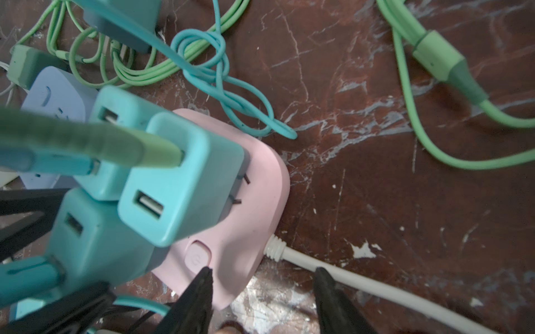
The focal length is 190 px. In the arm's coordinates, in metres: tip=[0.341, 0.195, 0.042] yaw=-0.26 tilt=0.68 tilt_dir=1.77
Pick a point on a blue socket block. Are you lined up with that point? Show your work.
Blue socket block: pixel (173, 202)
Where the gripper would land if it went straight down: (263, 269)
Gap right in the image ≈ -0.013 m
Gap up in the image ≈ 0.036 m
Image right, in the arm's axes = (cos(yaw), sin(yaw)) = (cos(-0.26), sin(-0.26)) = (0.966, -0.257)
Image up, in the arm's axes = (-sin(yaw), cos(yaw)) = (0.257, 0.966)
Move = gap right × image right + gap up × image up = -0.013 × (0.966, -0.257) + 0.036 × (0.257, 0.966) = (-0.003, 0.038) m
Goal = tip + move = (0.341, 0.195) + (-0.003, 0.038) = (0.338, 0.233) m
Length of the move = √((-0.003)² + 0.038²) = 0.038 m
Lined up (within 0.02 m)? 0.038 ≥ 0.02, so no
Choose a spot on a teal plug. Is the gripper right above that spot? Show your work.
Teal plug: pixel (97, 248)
Where the gripper would land if it went straight down: (263, 269)
Gap right in the image ≈ -0.050 m
Gap up in the image ≈ 0.019 m
Image right, in the arm's axes = (cos(yaw), sin(yaw)) = (cos(-0.26), sin(-0.26)) = (0.966, -0.257)
Image up, in the arm's axes = (-sin(yaw), cos(yaw)) = (0.257, 0.966)
Move = gap right × image right + gap up × image up = -0.050 × (0.966, -0.257) + 0.019 × (0.257, 0.966) = (-0.043, 0.031) m
Goal = tip + move = (0.341, 0.195) + (-0.043, 0.031) = (0.298, 0.226) m
Length of the move = √((-0.043)² + 0.031²) = 0.053 m
Lined up (within 0.02 m)? 0.053 ≥ 0.02, so no
